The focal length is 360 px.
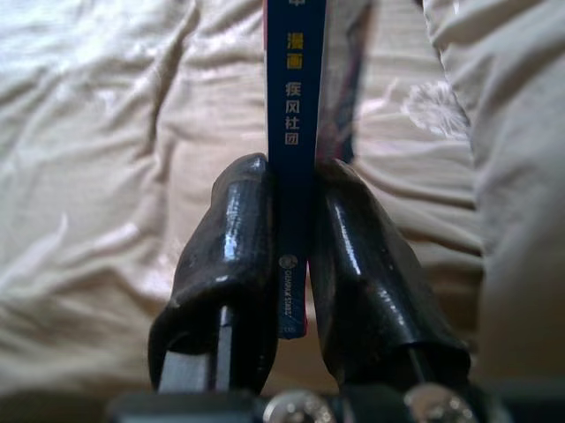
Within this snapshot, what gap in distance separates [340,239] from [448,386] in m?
0.036

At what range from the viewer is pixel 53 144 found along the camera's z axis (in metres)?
0.319

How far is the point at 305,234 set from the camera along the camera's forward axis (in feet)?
0.291

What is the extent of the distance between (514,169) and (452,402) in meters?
0.178

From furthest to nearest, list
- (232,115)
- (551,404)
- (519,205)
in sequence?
(232,115) > (519,205) > (551,404)

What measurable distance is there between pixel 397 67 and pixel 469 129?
0.297 feet

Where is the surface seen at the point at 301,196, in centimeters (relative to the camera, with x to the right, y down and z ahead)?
(0.5, -0.2, 8.2)

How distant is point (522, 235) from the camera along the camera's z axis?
0.583ft

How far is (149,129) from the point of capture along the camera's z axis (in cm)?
31.6

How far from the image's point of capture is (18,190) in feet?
0.971

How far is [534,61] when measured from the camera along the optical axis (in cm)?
19.4

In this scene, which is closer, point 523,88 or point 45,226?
point 523,88

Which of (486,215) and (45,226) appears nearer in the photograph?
(486,215)

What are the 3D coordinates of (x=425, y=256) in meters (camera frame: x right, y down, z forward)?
(0.092, 0.031, 0.220)

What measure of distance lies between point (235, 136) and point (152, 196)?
0.277 ft

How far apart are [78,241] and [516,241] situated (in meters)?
0.282

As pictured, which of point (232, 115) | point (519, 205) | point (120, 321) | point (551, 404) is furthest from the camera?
point (232, 115)

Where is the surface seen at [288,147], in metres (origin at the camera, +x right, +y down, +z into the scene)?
(0.002, -0.013, 0.076)

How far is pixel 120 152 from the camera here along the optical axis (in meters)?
0.305

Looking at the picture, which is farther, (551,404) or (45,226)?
(45,226)

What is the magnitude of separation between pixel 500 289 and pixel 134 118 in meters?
0.312

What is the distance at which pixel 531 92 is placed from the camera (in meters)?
0.193

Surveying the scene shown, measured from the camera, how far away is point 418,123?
0.273 m
